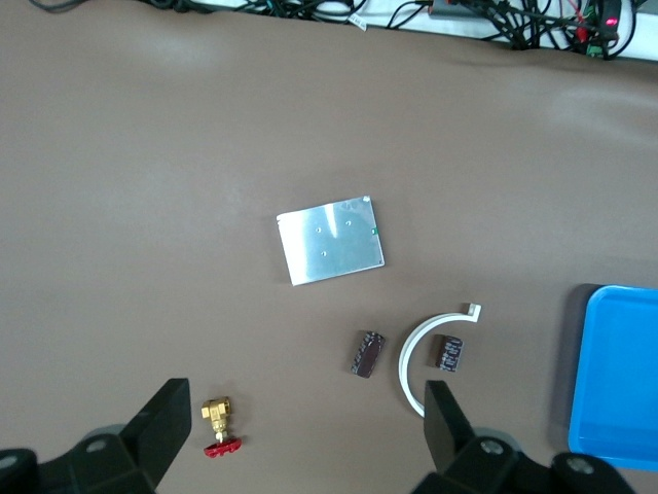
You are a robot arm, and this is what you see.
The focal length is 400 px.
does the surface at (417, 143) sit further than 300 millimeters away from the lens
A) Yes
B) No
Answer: A
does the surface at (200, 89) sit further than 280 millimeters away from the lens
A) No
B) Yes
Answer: B
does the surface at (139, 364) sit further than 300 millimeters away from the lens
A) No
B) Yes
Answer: B
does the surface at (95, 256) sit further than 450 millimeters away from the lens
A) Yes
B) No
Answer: A
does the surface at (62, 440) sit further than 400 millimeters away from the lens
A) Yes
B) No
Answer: A
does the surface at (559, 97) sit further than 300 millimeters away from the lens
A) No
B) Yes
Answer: B
